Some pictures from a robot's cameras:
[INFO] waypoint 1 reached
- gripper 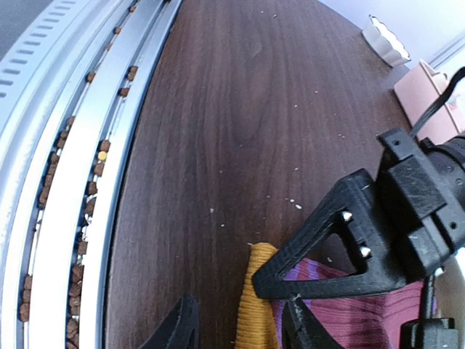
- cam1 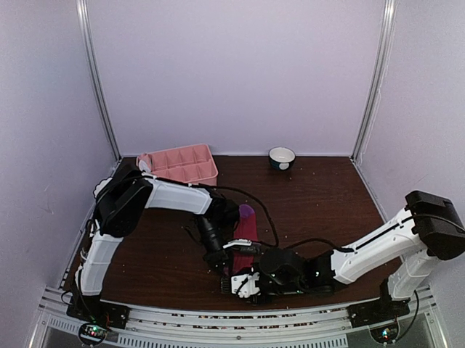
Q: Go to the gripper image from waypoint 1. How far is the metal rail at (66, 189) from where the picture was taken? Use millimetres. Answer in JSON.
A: {"answer_mm": 120}
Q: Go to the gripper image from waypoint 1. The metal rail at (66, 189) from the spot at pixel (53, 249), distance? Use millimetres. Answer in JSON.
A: {"answer_mm": 35}
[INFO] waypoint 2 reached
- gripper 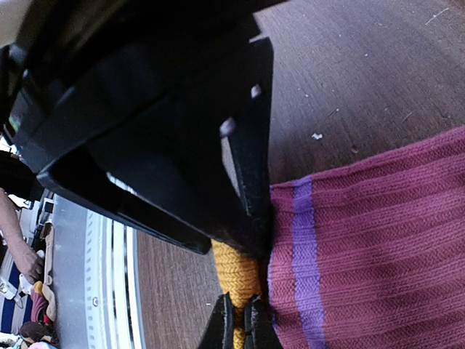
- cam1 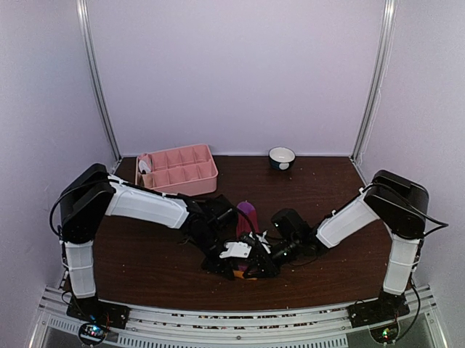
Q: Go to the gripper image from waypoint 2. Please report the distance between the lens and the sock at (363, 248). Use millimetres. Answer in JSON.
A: {"answer_mm": 74}
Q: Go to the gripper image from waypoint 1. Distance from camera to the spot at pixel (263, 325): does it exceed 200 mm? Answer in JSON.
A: {"answer": false}
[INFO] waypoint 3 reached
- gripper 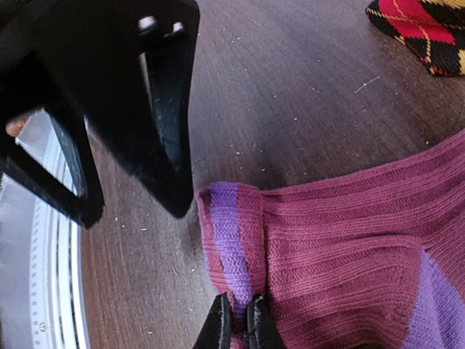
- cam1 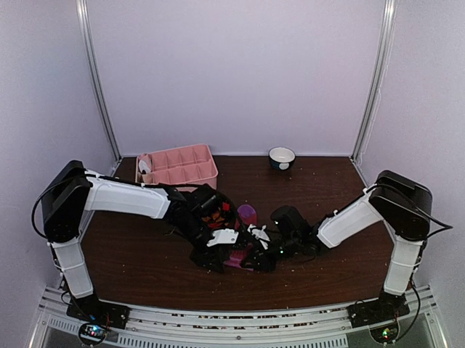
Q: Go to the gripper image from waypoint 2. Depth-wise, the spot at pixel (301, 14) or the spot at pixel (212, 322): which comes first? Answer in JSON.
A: {"answer": "spot at pixel (212, 322)"}
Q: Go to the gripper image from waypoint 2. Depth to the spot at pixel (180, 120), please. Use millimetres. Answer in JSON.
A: {"answer_mm": 40}
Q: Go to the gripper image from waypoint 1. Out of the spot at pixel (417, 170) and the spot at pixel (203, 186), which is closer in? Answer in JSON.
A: {"answer": "spot at pixel (417, 170)"}
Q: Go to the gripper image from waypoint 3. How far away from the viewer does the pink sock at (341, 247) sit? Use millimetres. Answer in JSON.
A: {"answer_mm": 89}
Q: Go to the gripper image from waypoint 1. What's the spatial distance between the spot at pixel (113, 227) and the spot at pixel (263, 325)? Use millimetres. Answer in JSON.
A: {"answer_mm": 103}
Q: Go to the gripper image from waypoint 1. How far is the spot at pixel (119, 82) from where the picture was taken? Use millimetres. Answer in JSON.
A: {"answer_mm": 161}
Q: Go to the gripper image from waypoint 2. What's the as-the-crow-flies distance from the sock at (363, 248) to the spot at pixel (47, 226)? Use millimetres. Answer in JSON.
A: {"answer_mm": 645}
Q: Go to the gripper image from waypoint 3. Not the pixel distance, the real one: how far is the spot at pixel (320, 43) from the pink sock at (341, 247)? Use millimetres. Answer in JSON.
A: {"answer_mm": 126}
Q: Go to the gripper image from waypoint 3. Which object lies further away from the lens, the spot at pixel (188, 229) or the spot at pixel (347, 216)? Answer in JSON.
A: {"answer": "spot at pixel (188, 229)"}
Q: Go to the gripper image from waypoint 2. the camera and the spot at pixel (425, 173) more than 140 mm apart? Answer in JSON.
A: {"answer": false}
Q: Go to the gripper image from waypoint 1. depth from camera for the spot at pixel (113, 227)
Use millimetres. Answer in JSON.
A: {"answer_mm": 127}
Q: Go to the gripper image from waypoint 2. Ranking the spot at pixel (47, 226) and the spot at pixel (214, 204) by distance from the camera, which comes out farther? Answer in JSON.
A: {"answer": "spot at pixel (47, 226)"}
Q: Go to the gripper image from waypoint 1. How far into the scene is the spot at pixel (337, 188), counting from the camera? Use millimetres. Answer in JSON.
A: {"answer_mm": 122}
